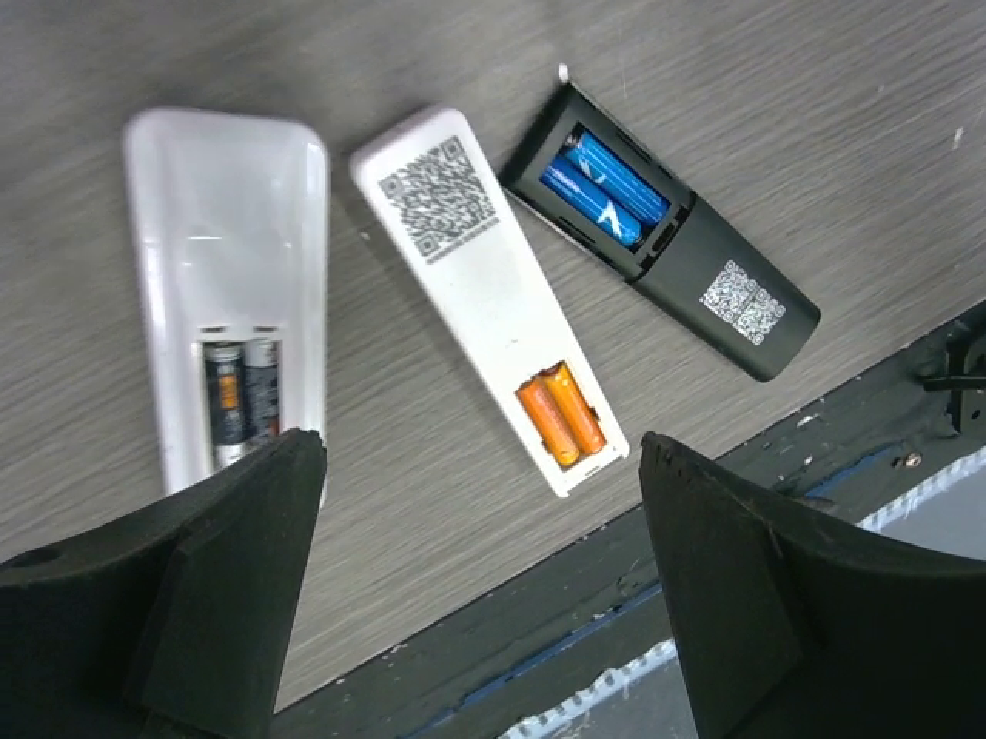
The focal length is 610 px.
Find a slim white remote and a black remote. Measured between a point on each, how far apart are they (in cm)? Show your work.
Slim white remote: at (464, 248), depth ≈ 18.2 cm
Black remote: at (724, 284), depth ≈ 22.9 cm
Offset in the image plane ≈ 9.6 cm
Depth offset = 22.9 - 18.2 = 4.7 cm
Total distance = sqrt(offset in the image plane^2 + depth offset^2) = sqrt(9.6^2 + 4.7^2) = 10.7 cm
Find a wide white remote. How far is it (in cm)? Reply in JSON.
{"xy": [224, 231], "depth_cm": 16.0}
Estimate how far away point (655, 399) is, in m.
0.262
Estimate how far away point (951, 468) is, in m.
0.366
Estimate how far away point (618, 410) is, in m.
0.258
